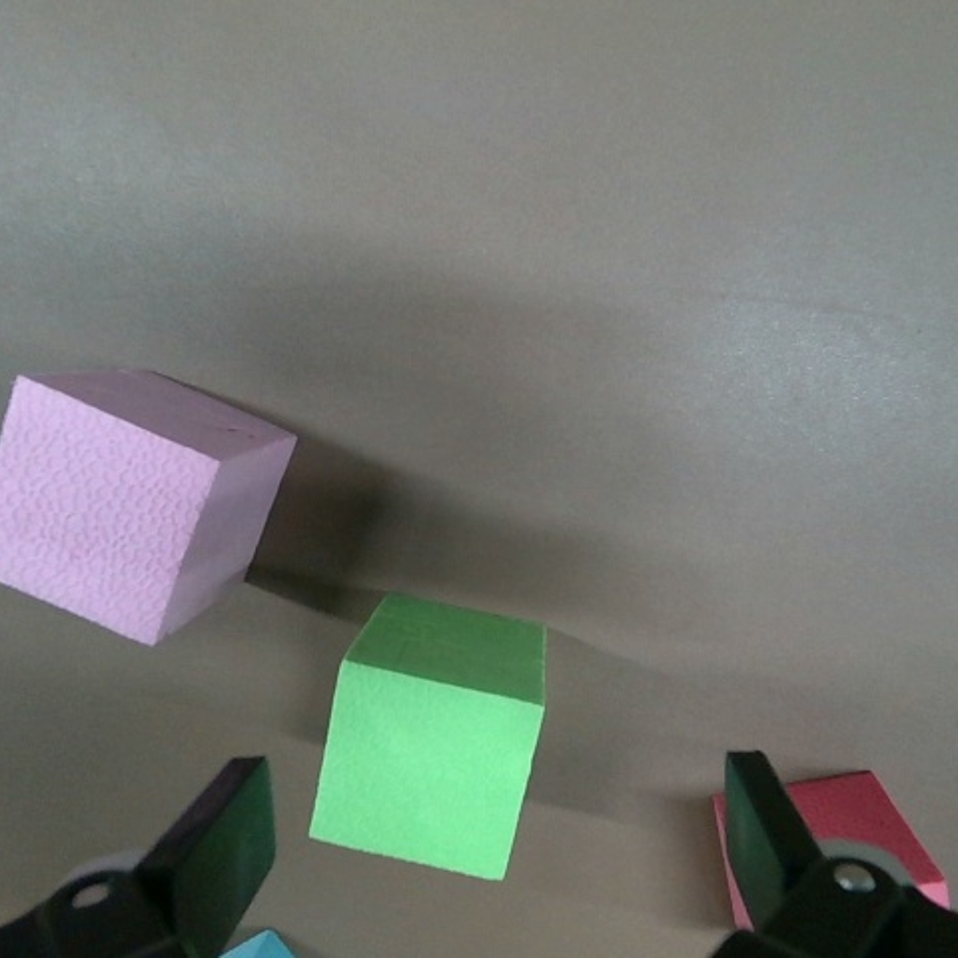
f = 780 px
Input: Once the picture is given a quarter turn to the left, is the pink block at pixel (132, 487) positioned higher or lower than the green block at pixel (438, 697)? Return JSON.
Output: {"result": "lower"}
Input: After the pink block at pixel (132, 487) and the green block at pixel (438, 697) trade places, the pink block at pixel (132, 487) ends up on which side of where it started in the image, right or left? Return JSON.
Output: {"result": "right"}
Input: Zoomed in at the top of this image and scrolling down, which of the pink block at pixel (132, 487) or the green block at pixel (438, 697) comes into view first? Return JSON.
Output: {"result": "the pink block"}
